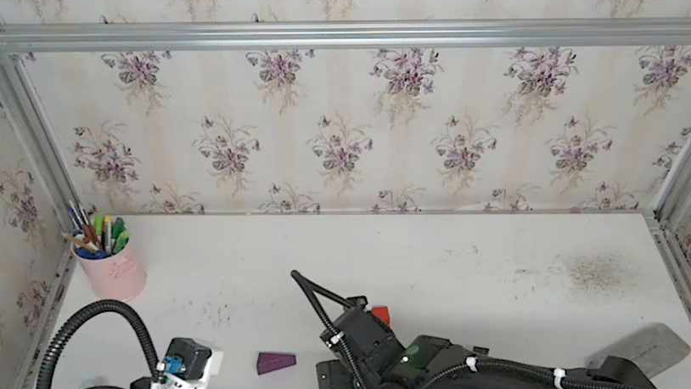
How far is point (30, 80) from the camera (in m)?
1.026
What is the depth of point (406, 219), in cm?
124.4
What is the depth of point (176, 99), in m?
1.076
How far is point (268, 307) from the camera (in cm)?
108.0
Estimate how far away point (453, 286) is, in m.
1.121
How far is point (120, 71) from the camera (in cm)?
102.7
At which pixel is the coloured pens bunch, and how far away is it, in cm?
(92, 236), 104.1 cm
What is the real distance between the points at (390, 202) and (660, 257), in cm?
52.4
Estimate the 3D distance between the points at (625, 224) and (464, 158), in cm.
35.4
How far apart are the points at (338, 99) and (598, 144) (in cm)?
49.6
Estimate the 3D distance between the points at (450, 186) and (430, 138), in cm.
11.8
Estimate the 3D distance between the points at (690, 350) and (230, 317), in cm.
76.1
